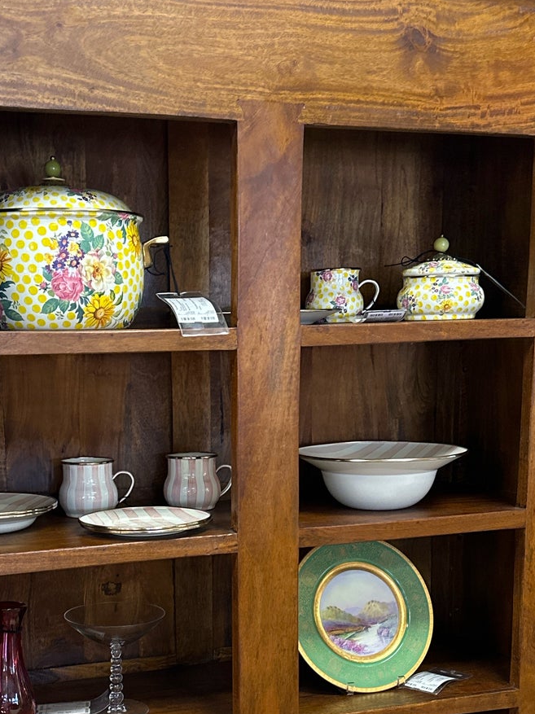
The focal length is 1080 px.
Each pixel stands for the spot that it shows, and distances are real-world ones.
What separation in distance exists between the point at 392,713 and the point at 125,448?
0.66 meters

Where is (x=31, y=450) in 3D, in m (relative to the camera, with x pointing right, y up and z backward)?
(-0.41, -0.16, -1.85)

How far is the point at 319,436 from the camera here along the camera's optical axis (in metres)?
2.08

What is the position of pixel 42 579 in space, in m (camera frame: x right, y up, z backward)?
(-0.40, -0.39, -1.88)

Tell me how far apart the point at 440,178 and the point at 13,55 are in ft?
3.06

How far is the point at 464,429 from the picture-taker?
2.15 metres

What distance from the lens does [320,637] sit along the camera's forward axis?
1.90m

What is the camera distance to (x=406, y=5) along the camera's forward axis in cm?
174

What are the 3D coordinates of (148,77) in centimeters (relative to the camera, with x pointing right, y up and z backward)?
(-17, 38, -158)

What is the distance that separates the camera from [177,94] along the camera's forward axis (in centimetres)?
159

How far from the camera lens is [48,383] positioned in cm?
186

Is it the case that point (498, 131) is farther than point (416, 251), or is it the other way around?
point (416, 251)

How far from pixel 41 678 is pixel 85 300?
72 cm

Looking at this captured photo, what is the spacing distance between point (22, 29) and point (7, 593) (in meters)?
0.92

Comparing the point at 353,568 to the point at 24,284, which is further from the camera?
the point at 353,568

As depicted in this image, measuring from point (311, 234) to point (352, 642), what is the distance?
2.47ft

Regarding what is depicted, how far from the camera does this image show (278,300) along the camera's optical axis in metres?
1.66

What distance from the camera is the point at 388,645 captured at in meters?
1.93

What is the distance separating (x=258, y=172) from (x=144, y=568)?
2.47 feet

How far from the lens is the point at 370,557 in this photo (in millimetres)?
1987
